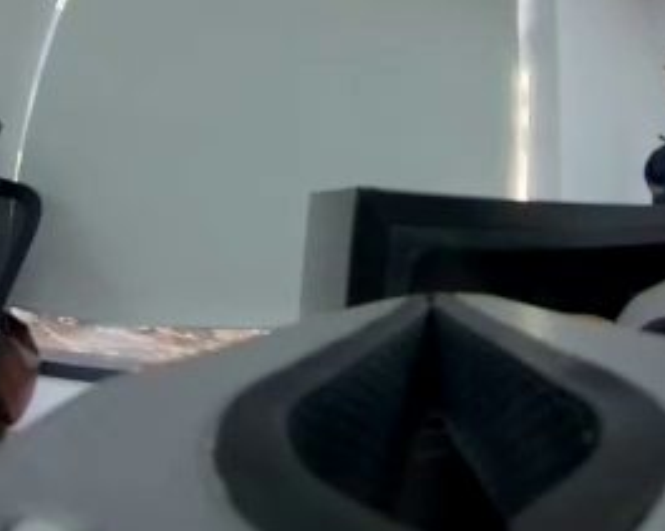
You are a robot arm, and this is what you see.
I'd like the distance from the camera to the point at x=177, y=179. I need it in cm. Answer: Around 102.4 cm
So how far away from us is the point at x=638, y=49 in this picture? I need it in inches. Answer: Around 53.7 in
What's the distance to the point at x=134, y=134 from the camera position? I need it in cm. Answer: Around 95.6 cm
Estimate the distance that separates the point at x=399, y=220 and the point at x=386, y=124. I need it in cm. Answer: Around 107.7 cm
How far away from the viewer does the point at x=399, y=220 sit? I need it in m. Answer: Around 0.208 m
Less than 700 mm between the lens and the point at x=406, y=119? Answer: Nope
